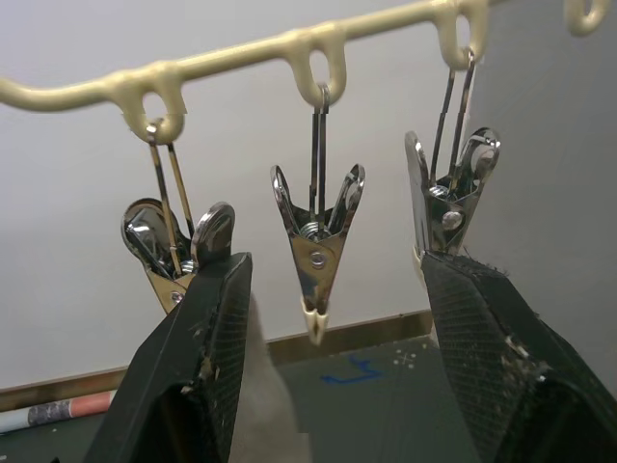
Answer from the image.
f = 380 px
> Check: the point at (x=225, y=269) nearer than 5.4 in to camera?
yes
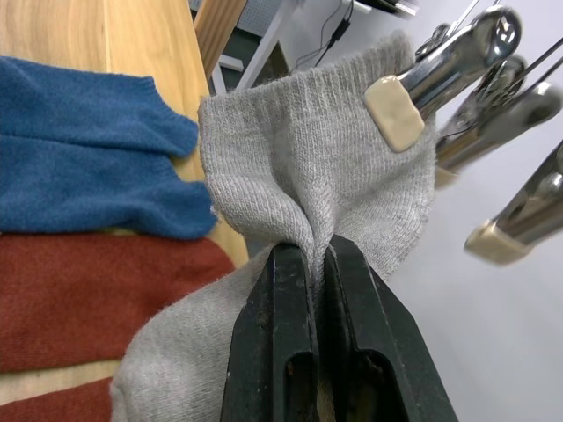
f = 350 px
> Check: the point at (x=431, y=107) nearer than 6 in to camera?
yes
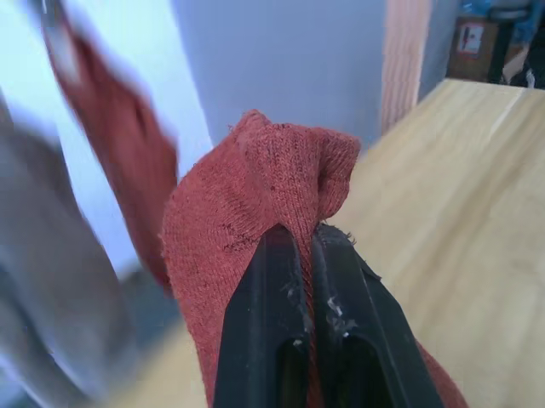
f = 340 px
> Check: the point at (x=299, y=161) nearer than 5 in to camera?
yes
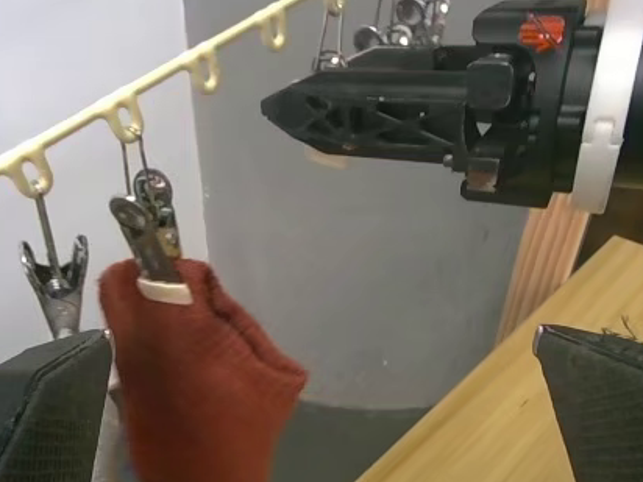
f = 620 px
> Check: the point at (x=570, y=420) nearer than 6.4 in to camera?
yes
